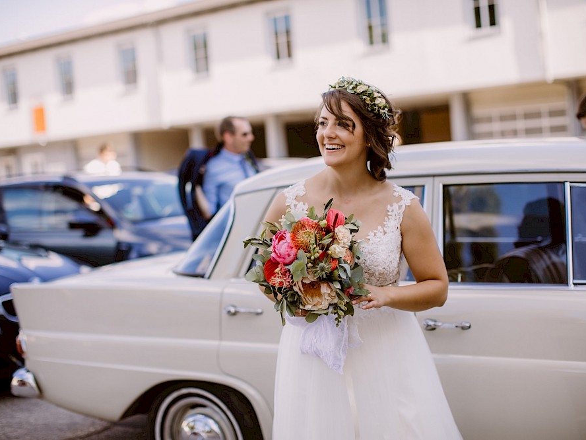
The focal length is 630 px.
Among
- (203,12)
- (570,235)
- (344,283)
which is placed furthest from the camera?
(203,12)

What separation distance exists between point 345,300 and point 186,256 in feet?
5.62

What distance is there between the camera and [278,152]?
2106 centimetres

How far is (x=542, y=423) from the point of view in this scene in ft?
8.67

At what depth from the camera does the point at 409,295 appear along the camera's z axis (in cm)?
245

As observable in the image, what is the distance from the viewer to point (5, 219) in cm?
839

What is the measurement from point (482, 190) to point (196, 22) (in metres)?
19.5

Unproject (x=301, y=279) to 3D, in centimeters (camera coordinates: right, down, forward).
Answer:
(3, 21, 222)

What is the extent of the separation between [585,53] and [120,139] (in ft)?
55.2

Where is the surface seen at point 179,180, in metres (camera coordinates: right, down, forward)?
(-1.04, -0.36, 5.86)

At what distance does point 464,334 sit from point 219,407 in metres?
1.35

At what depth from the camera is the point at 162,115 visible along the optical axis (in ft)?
72.9

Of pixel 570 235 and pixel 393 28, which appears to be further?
pixel 393 28

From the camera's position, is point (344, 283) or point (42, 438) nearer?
point (344, 283)

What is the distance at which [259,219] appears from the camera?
3.31m

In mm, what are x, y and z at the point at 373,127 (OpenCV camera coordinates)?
(337, -389, 2651)

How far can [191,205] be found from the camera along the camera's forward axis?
19.2 ft

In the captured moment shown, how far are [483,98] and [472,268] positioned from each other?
15.5 metres

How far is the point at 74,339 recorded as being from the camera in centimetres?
370

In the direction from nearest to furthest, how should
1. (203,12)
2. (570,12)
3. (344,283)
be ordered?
(344,283) → (570,12) → (203,12)

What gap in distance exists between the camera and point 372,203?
2620mm

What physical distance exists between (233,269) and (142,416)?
165cm
